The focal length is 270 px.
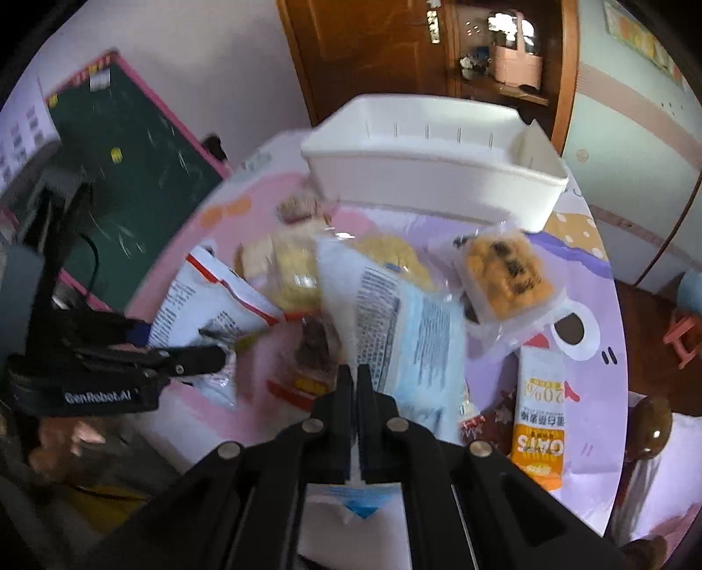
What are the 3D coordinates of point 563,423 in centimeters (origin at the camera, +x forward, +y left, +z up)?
(13.0, -15.0, -8.6)

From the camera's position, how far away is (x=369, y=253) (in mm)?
243

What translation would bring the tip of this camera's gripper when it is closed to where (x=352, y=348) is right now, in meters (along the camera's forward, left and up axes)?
(0.003, 0.001, 0.014)

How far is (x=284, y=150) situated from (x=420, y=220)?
0.37m

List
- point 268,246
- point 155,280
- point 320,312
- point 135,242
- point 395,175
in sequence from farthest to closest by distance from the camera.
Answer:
point 135,242, point 155,280, point 268,246, point 395,175, point 320,312

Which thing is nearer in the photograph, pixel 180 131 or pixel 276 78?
pixel 180 131

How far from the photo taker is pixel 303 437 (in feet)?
0.23

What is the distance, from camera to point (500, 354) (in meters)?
0.20

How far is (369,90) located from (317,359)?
1.57m

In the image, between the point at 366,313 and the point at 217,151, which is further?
the point at 217,151

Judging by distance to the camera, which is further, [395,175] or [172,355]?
[395,175]

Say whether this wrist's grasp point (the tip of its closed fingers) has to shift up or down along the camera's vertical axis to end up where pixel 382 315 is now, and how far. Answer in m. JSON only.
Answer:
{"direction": "up", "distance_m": 0.029}

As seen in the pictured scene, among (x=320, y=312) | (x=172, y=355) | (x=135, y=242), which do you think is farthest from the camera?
(x=135, y=242)

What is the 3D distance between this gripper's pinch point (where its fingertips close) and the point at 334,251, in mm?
68

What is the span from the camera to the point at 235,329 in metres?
0.18

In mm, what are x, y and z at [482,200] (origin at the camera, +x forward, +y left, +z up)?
(254, -143, 112)

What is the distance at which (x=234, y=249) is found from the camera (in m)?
0.34

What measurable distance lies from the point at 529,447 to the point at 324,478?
14.4 centimetres

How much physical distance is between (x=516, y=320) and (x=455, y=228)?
14.4 cm

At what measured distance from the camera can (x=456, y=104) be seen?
0.34 m

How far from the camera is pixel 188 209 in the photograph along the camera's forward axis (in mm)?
582

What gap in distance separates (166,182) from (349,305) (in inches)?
26.81

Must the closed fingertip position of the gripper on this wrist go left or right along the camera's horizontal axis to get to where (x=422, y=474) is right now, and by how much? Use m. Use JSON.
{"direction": "right", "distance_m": 0.017}

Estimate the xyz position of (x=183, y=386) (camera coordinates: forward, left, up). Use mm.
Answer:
(235, 179, -90)

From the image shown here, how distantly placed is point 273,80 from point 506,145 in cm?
130.8

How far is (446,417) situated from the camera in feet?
0.49

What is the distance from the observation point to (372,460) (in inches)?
2.67
